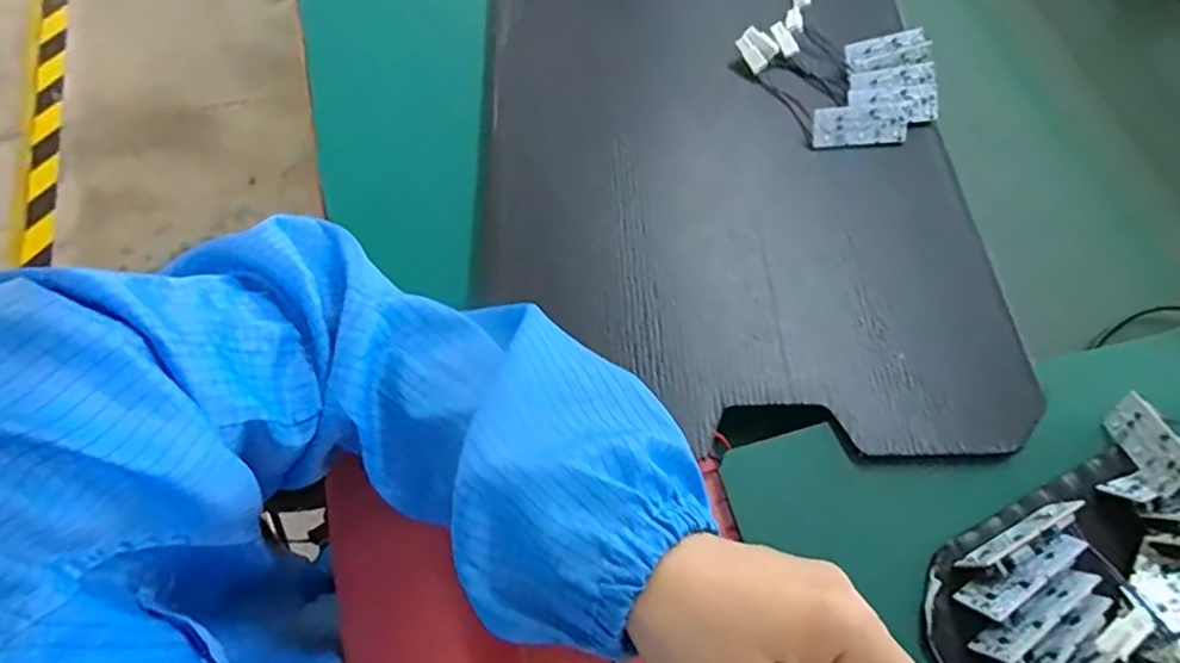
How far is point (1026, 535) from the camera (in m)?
0.332
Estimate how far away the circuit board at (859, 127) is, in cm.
46.6
